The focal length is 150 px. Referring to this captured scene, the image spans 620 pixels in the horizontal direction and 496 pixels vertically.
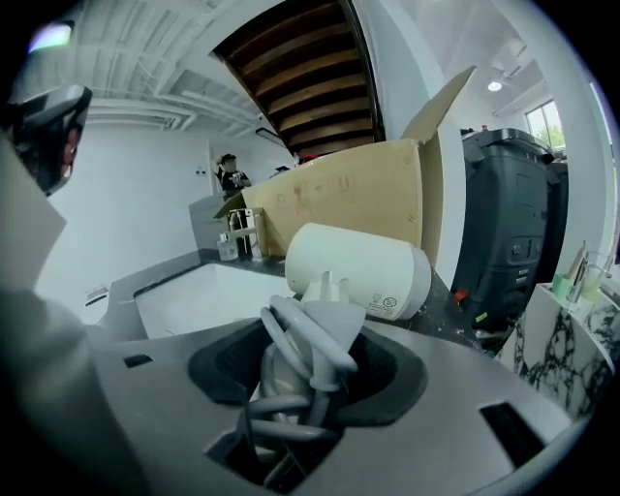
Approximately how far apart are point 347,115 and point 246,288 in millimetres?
2112

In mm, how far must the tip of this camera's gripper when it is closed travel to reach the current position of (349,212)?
290

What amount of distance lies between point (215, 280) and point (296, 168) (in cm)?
51.0

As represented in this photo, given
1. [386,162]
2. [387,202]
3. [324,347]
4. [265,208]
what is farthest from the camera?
[265,208]

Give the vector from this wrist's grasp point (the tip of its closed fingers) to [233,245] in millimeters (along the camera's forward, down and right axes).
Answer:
(417, -54, -284)

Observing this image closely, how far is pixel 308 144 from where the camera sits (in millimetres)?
1960

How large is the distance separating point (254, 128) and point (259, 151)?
80.7cm

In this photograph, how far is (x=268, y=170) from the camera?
11.091 ft

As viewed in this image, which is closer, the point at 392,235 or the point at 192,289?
the point at 392,235

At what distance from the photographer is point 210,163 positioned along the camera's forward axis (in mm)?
2111

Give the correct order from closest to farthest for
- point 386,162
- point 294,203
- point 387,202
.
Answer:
point 386,162 → point 387,202 → point 294,203

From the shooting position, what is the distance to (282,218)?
0.436m

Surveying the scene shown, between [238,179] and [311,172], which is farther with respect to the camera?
[238,179]

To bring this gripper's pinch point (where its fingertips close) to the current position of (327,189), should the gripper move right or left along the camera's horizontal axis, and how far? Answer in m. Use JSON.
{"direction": "right", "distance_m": 0.050}

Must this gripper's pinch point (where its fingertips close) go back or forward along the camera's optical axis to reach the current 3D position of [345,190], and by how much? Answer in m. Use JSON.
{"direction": "forward", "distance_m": 0.216}

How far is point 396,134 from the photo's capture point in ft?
3.310

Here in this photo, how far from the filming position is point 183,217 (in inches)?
72.85

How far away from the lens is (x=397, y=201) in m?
0.284

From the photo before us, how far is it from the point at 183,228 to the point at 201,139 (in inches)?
62.39

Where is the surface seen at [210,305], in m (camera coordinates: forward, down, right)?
(0.475, 0.229, -0.380)

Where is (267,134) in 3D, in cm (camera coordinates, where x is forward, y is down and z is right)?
(240.9, -220.2, -82.8)

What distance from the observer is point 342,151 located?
0.287 m

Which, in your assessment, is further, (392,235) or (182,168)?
(182,168)

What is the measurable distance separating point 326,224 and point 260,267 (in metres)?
0.236

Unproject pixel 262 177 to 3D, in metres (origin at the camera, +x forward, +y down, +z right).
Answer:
(3.236, -1.640, -1.150)

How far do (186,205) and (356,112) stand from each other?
2.751m

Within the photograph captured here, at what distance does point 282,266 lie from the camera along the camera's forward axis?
16.57 inches
